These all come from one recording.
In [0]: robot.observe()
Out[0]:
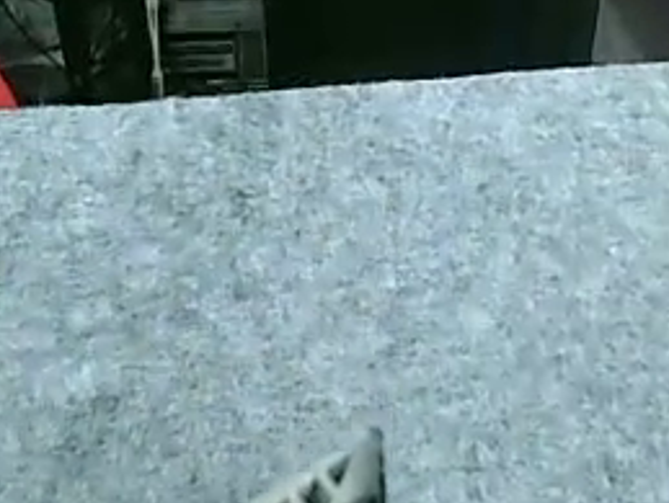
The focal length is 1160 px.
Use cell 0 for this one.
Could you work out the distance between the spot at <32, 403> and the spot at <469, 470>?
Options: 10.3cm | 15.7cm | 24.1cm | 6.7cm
10.3cm
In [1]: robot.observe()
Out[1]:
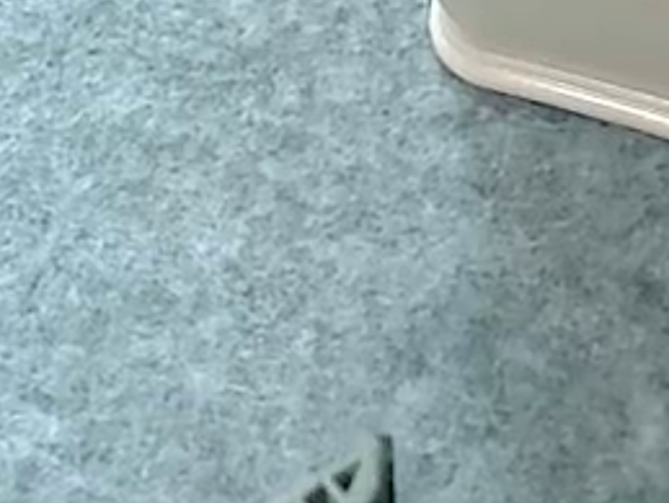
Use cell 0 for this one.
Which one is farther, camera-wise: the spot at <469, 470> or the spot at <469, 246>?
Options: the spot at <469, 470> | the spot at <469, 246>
the spot at <469, 246>
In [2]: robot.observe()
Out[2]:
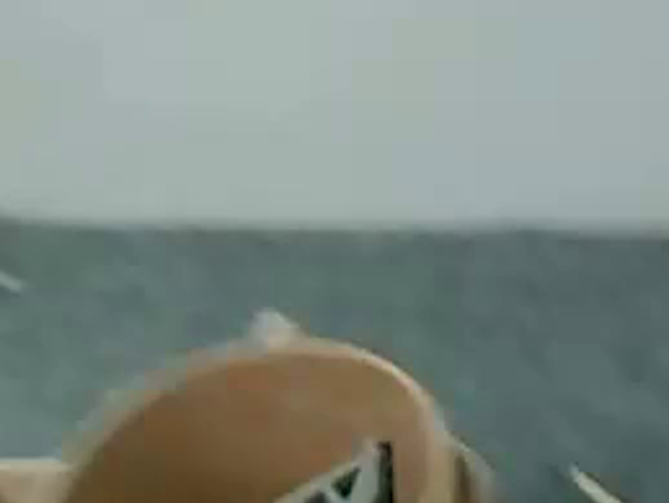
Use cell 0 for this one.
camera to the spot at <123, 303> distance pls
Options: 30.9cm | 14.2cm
30.9cm
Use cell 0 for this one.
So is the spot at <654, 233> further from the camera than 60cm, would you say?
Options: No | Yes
No
